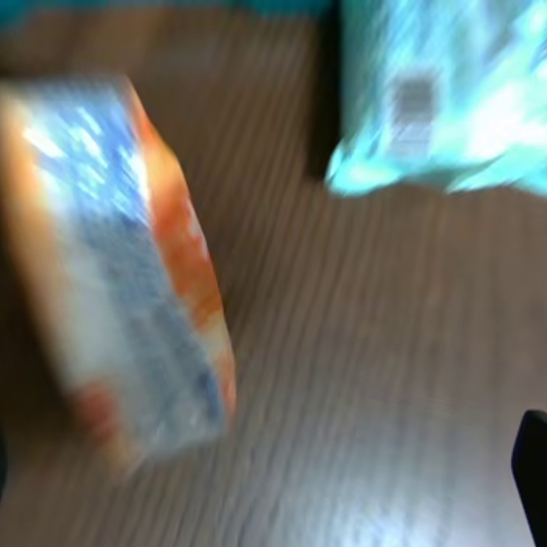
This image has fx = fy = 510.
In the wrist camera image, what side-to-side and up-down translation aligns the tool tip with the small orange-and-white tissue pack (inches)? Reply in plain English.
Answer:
The offset is 1.2 inches to the left and 1.4 inches up.
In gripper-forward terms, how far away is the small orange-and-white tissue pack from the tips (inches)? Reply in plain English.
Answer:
About 1.0 inches, forward only.
